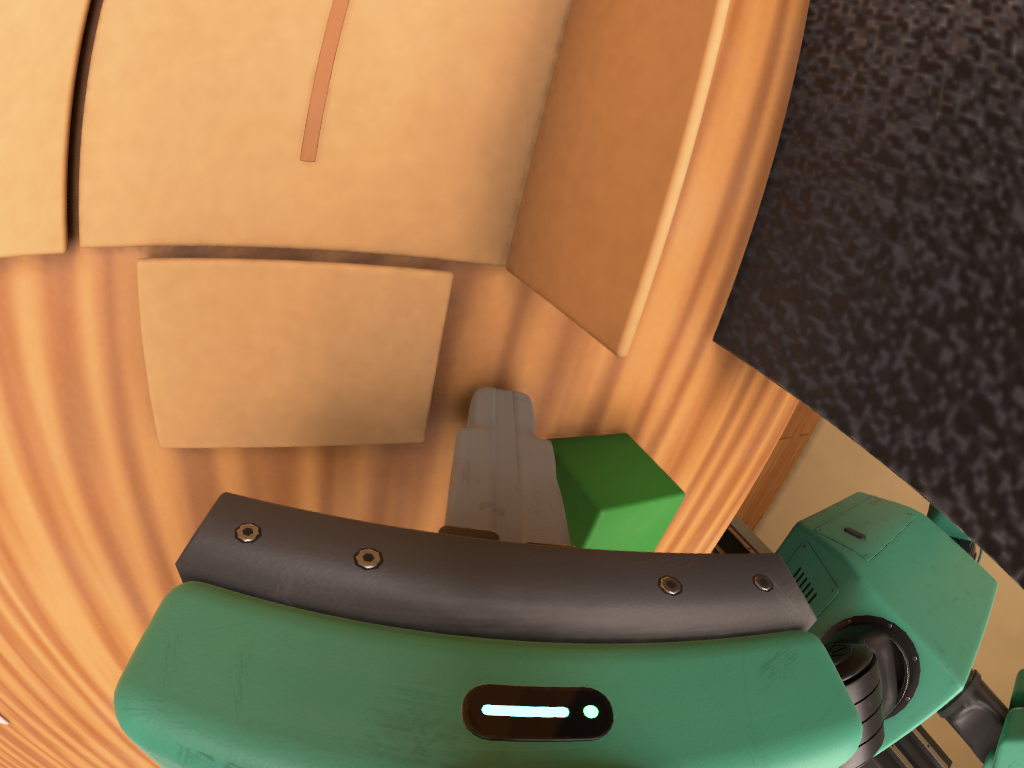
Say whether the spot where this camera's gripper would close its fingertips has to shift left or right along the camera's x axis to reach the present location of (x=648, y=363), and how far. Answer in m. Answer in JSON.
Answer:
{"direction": "right", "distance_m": 0.063}

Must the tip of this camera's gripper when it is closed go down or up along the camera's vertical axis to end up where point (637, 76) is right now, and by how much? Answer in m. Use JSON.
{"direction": "up", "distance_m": 0.075}

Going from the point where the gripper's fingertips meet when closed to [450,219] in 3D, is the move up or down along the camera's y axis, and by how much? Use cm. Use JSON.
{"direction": "up", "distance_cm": 5.7}

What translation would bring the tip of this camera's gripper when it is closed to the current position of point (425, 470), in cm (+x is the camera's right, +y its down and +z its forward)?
(-2.8, 2.2, 0.8)

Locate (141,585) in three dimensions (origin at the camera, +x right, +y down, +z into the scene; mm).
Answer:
(-158, 86, 142)

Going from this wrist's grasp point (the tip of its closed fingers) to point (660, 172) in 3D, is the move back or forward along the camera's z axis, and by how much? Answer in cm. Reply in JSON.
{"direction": "back", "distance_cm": 8.6}

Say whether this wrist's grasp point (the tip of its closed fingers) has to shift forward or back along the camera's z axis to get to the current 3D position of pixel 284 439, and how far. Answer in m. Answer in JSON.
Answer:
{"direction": "back", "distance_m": 0.031}

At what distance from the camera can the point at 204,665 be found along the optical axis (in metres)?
0.042

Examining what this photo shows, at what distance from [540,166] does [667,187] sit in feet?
0.167

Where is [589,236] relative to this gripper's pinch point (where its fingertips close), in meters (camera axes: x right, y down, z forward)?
(0.022, -0.043, -0.065)

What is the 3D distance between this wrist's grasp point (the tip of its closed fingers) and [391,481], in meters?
0.048

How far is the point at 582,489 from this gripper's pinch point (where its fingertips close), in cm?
4.1

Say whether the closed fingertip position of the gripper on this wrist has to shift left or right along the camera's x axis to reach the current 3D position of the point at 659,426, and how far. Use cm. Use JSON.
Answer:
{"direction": "right", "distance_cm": 7.6}

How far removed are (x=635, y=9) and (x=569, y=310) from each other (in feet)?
0.243

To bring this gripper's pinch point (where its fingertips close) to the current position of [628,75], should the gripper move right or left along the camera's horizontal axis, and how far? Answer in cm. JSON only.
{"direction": "right", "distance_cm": 3.0}

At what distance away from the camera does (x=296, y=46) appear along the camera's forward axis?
8.4cm

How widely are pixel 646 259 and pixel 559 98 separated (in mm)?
59

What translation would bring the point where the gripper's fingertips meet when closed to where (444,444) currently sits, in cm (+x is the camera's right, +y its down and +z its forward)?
(-2.0, 1.2, 0.5)

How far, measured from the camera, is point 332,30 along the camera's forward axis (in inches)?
3.35

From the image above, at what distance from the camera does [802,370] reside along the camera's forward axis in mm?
160
